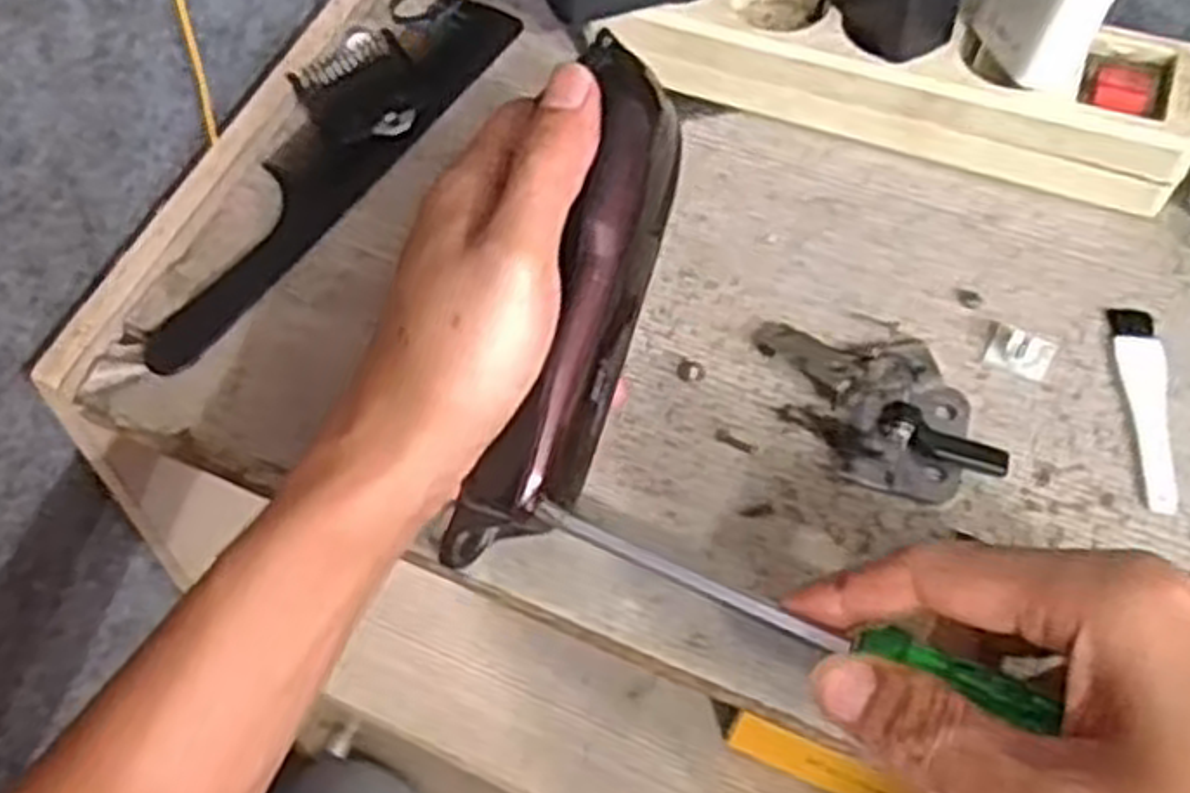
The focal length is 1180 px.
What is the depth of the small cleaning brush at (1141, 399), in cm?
40.0
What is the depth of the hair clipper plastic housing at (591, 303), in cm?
37.2
